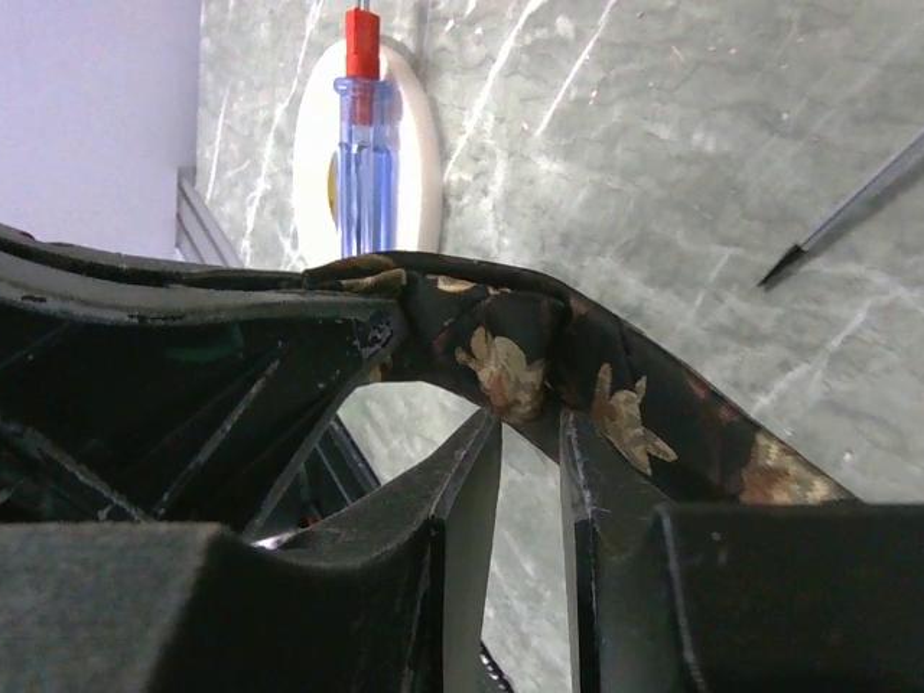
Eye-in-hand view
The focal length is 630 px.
**to reach the thin metal shaft seen at (910, 147) do the jaws go right? Answer in JSON.**
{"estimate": true}

**I need the approach-axis distance from the fingertips to the thin metal shaft seen at (910, 147). I need it in centimeters. Answer in JSON.**
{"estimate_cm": 1.9}

